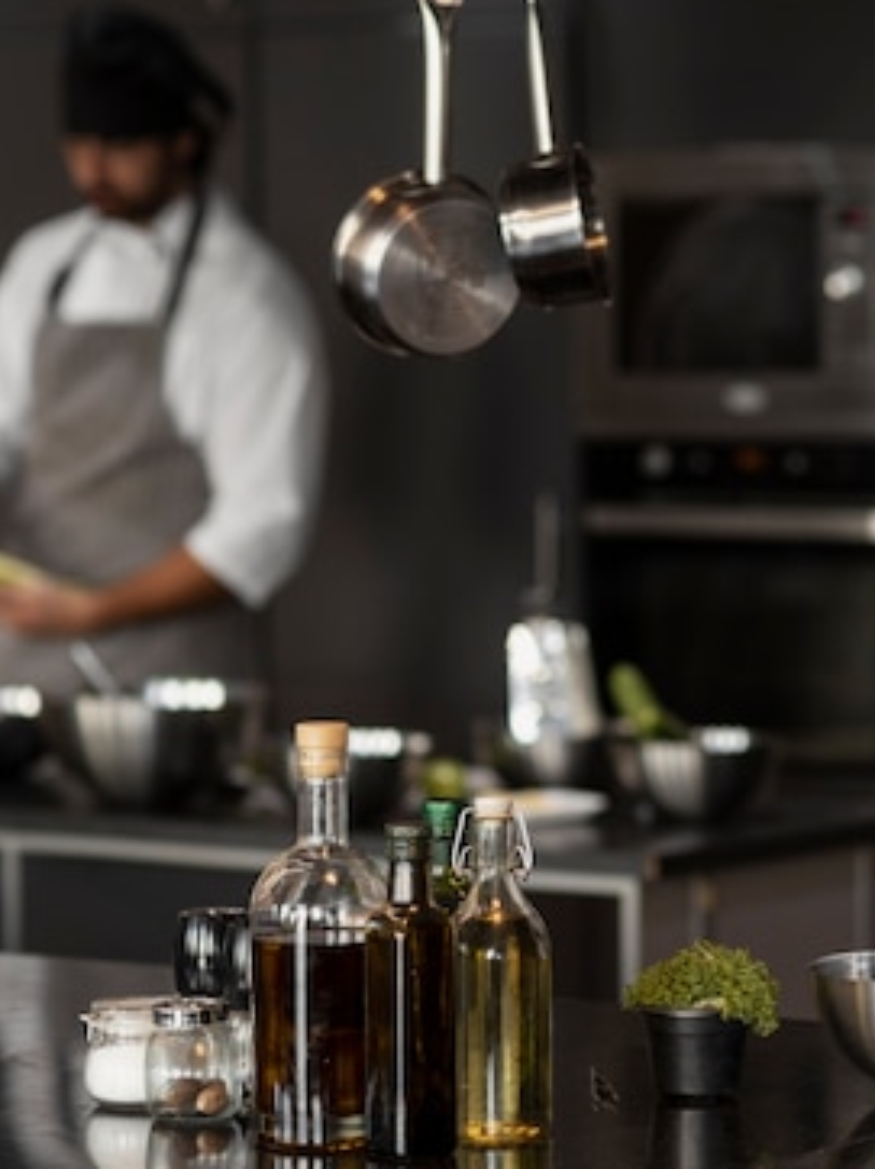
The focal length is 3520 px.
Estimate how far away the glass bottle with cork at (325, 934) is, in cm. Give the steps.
Endpoints: (330, 719), (298, 1152)
Physical size ≈ 30.5 cm
Size in the image = sqrt((330 - 298)^2 + (1152 - 719)^2) = 434 px
Distance from the camera = focal length * physical size / size in the image = 3520 * 30.5 / 434 = 247.4 cm
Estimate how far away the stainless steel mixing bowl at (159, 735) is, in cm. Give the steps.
Endpoints: (47, 726), (245, 717)
Physical size ≈ 27.0 cm
Size in the image = sqrt((245 - 47)^2 + (726 - 717)^2) = 198 px
Distance from the camera = focal length * physical size / size in the image = 3520 * 27.0 / 198 = 480.0 cm
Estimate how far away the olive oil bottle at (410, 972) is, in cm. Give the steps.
Endpoints: (410, 825), (410, 1163)
Physical size ≈ 23.9 cm
Size in the image = 1163 - 825 = 338 px
Distance from the camera = focal length * physical size / size in the image = 3520 * 23.9 / 338 = 248.9 cm
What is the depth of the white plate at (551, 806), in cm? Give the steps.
Endpoints: (514, 806), (609, 804)
Physical size ≈ 12.5 cm
Size in the image = sqrt((609 - 514)^2 + (806 - 804)^2) = 95 px
Distance from the camera = focal length * physical size / size in the image = 3520 * 12.5 / 95 = 463.2 cm
